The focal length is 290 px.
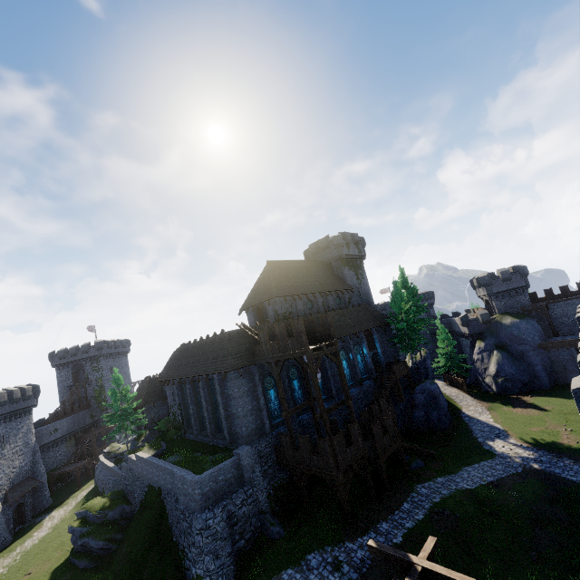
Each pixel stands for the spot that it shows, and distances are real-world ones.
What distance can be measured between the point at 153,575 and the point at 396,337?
33.2m

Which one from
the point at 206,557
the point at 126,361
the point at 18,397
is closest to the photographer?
the point at 206,557

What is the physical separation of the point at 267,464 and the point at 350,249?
105 feet

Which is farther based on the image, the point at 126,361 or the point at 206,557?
the point at 126,361

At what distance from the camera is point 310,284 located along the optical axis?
37875 mm

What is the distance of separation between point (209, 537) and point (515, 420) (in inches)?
1370

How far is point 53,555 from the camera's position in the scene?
2872cm

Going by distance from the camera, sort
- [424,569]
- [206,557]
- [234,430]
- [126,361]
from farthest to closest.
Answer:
[126,361] → [234,430] → [206,557] → [424,569]

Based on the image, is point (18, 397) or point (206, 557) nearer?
point (206, 557)

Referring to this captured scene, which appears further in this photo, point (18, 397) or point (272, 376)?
point (18, 397)

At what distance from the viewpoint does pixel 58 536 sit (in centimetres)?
3203

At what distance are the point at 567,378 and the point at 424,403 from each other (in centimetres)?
2261

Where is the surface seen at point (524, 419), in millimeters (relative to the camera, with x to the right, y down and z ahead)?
(26809, 14779, 33188)

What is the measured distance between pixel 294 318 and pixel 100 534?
2637 centimetres

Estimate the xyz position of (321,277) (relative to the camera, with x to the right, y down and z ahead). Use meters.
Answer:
(4.39, -1.72, 40.75)

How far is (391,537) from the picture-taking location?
16.8 meters

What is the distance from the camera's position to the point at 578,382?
32.7 ft

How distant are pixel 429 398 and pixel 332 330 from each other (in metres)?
20.9

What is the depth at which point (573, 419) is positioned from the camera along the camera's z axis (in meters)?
30.6

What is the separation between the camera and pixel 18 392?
129 ft

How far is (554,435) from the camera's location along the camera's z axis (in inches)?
1120

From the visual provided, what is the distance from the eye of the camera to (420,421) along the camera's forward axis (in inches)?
1363

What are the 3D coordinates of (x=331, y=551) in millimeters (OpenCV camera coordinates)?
(2324, 14735, 16344)
